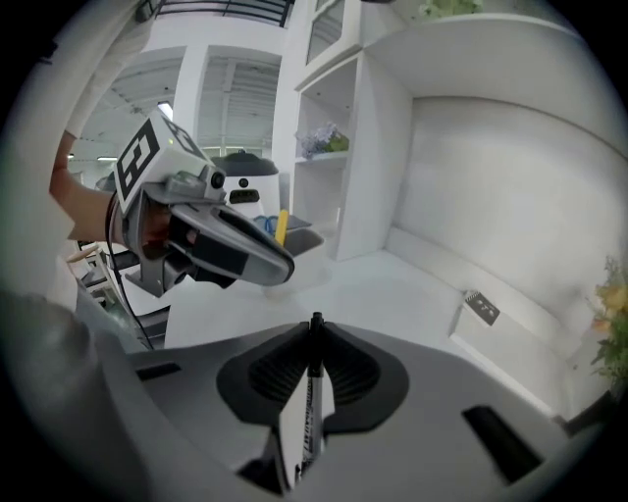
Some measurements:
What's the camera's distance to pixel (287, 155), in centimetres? 105.7
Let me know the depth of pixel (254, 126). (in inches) 134.9
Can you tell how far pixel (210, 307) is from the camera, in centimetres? 21.3
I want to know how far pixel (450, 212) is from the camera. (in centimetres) 31.0
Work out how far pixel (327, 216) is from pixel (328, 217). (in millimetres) 9
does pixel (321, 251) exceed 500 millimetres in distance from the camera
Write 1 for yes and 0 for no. 0
